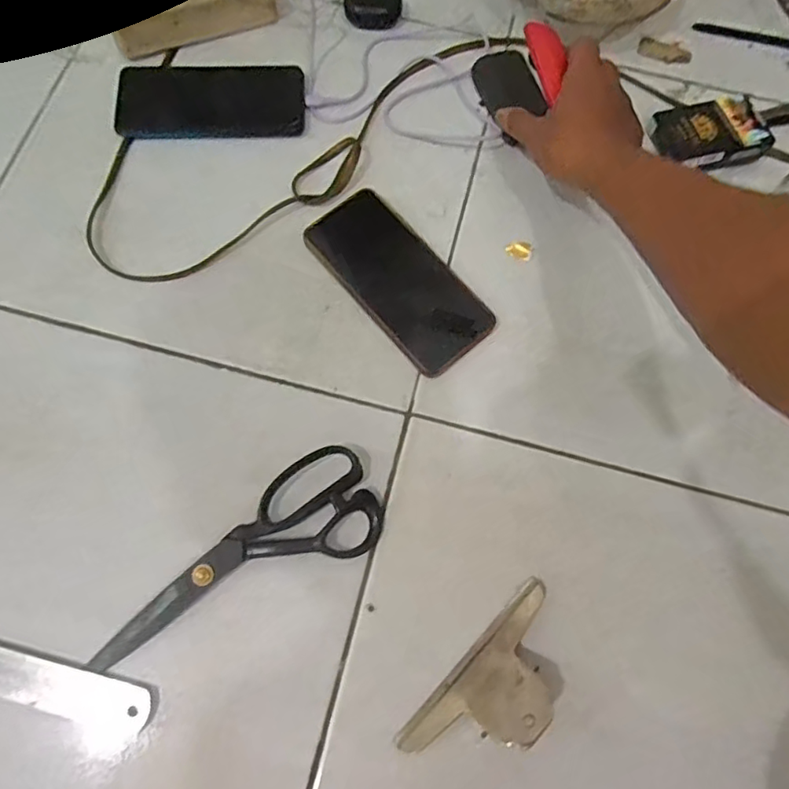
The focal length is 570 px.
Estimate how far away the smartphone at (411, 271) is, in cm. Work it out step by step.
Opposite edges: (333, 207), (466, 353)
True size parallel to the image plane ≈ 16.6 cm
Apparent size = √((466 - 333)² + (353 - 207)²) = 197 px
Depth = focal length × true size / apparent size = 570 × 16.6 / 197 = 48.0 cm
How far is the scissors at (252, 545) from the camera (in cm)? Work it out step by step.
Opposite edges: (86, 666), (383, 522)
True size parallel to the image plane ≈ 23.7 cm
Apparent size = √((383 - 86)² + (666 - 522)²) = 330 px
Depth = focal length × true size / apparent size = 570 × 23.7 / 330 = 40.9 cm
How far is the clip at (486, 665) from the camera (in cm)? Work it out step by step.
Opposite edges: (542, 581), (401, 751)
True size parallel to the image plane ≈ 14.7 cm
Apparent size = √((542 - 401)² + (751 - 581)²) = 221 px
Depth = focal length × true size / apparent size = 570 × 14.7 / 221 = 37.9 cm
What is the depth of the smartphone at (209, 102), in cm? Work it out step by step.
Opposite edges: (115, 102), (305, 102)
True size parallel to the image plane ≈ 17.7 cm
Apparent size = 305 - 115 = 190 px
Depth = focal length × true size / apparent size = 570 × 17.7 / 190 = 53.1 cm
